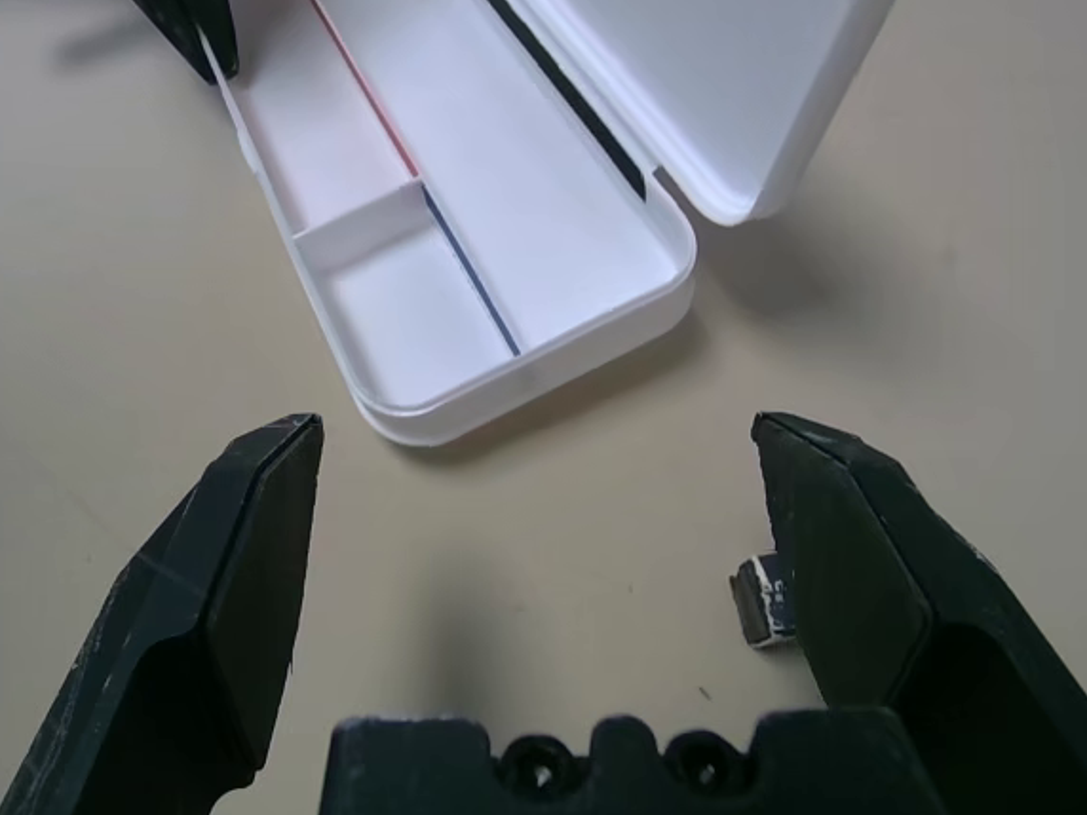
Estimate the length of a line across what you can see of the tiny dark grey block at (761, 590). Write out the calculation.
Physical span ≈ 1.6 cm
Endpoints: (753, 558), (774, 642)
Span in the image = √((774 - 753)² + (642 - 558)²) = 87 px
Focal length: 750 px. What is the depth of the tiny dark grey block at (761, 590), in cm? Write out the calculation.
Depth = focal length × physical span / span in the image = 750 × 1.6 / 87 = 13.8 cm
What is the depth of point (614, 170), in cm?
20.6
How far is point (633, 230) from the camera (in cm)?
19.9
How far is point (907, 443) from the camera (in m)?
0.17
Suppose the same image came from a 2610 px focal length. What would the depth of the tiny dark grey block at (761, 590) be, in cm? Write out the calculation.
Depth = focal length × physical span / span in the image = 2610 × 1.6 / 87 = 48.0 cm
